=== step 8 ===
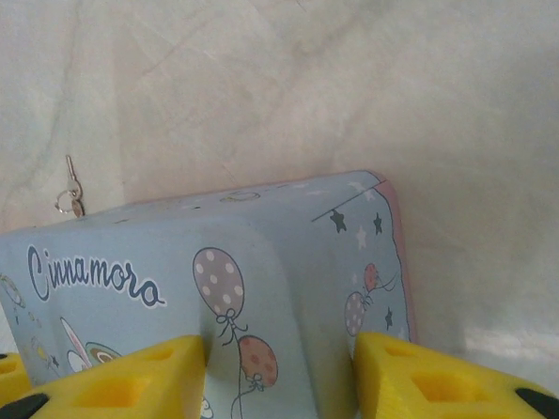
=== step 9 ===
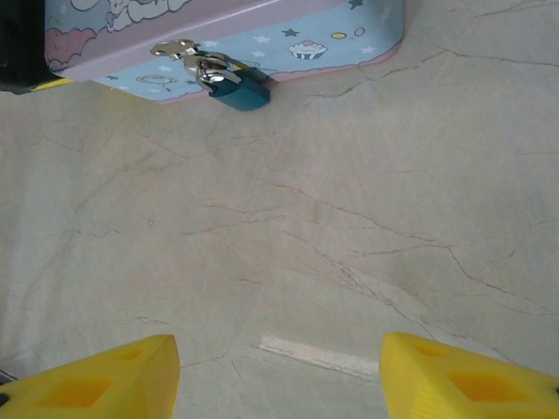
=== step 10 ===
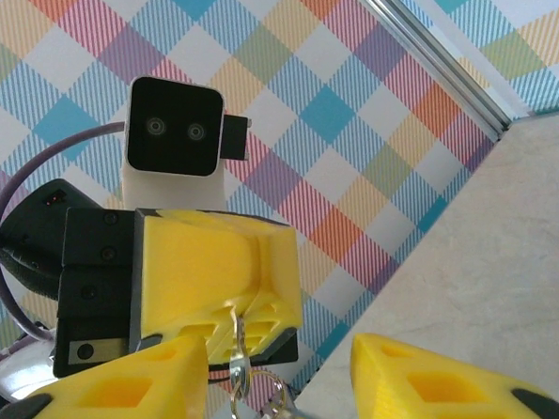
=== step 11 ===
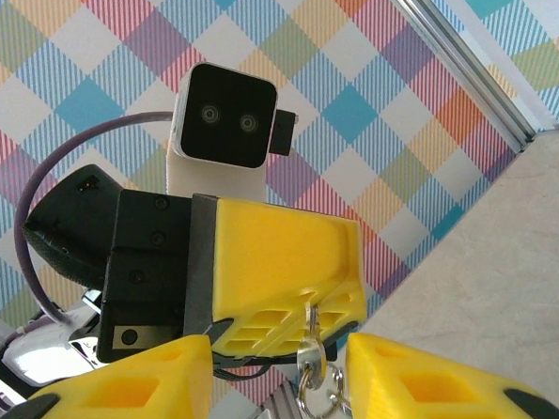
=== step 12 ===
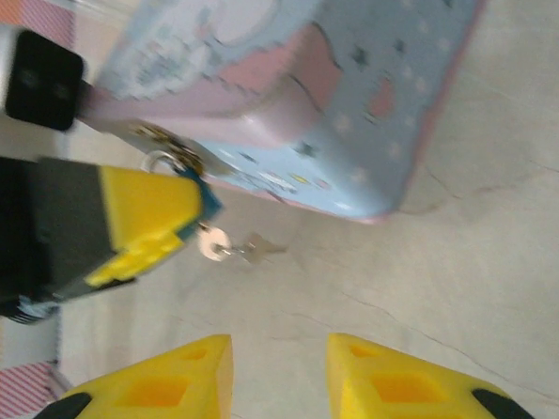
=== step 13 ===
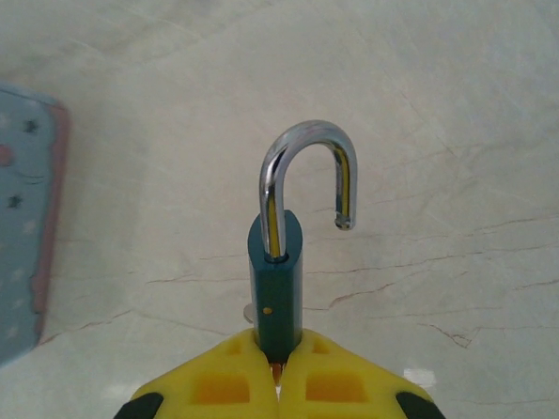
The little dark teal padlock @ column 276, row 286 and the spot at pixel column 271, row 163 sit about 1.0 inches from each other.
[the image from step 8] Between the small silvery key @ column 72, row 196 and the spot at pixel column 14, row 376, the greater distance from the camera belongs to the small silvery key @ column 72, row 196.
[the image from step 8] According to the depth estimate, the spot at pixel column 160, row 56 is 7.0 inches from the camera.
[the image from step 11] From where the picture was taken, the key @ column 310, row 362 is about 3.8 inches away.
